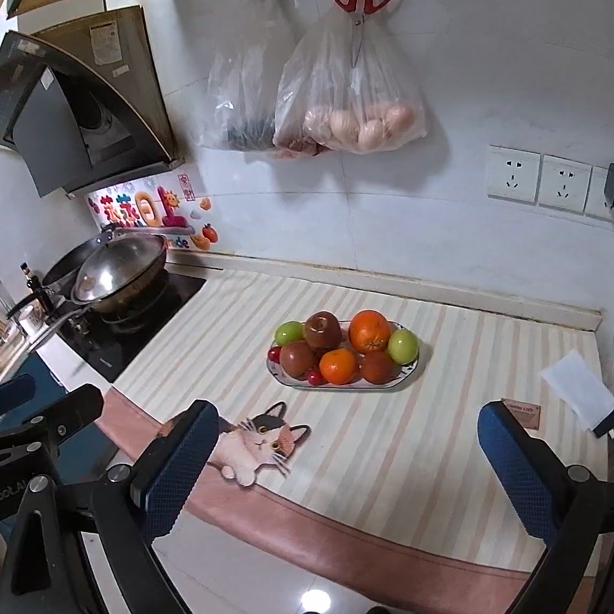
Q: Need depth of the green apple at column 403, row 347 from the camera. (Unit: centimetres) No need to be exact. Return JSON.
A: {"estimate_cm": 53}
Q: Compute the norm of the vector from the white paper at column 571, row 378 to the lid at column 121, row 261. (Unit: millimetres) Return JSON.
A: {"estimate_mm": 1037}
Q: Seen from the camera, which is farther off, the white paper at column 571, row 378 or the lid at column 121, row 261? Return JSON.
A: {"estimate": "lid"}
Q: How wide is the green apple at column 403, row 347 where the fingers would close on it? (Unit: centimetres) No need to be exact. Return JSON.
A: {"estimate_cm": 5}
